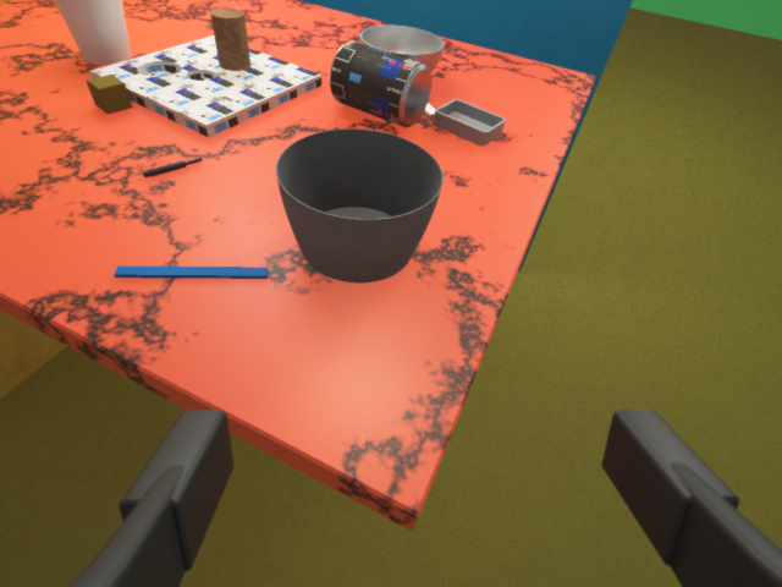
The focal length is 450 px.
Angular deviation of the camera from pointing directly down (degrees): 44
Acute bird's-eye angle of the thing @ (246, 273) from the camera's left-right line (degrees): 5
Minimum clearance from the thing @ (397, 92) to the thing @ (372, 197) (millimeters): 147
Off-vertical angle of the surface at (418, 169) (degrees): 8
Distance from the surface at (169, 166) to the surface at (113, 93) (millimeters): 154
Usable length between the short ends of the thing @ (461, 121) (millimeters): 72
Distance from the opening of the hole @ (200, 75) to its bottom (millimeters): 10
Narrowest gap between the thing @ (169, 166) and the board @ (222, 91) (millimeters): 50
